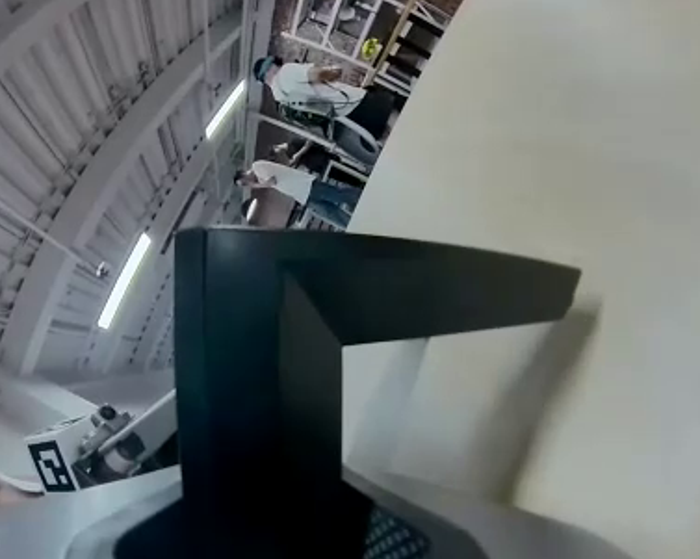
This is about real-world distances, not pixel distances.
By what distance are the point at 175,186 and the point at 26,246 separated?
9.517 feet

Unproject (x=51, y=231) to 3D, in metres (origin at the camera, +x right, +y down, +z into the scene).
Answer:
(-2.580, -0.575, 1.629)

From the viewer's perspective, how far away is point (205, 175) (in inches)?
181.19

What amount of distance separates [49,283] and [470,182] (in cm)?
289.4

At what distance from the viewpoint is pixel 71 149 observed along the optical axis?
1.64 metres

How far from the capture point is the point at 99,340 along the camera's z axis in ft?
9.60

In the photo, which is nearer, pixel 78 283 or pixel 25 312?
pixel 25 312

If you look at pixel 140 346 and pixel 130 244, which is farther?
pixel 140 346

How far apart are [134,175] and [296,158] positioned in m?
2.24

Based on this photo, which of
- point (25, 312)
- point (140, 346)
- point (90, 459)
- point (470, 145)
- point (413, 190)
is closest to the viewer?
point (90, 459)

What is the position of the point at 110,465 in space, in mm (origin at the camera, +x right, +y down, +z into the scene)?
(-177, 138, 131)

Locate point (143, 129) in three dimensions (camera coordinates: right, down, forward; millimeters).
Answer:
(-1958, -1632, 2233)

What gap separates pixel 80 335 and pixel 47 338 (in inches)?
27.11

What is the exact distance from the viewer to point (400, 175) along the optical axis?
15.20 inches

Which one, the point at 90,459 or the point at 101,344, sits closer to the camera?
the point at 90,459

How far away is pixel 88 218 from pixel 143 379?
3.43 meters

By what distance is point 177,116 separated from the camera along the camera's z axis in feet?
10.72

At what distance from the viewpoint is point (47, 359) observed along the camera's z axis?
6.134 ft

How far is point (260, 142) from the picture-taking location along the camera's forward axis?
5345mm

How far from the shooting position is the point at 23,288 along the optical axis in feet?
4.59

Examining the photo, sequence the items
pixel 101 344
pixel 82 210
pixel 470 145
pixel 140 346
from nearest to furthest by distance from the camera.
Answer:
pixel 470 145
pixel 82 210
pixel 101 344
pixel 140 346

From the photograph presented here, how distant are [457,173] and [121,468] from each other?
1.212ft

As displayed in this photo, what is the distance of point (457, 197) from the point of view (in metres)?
0.23
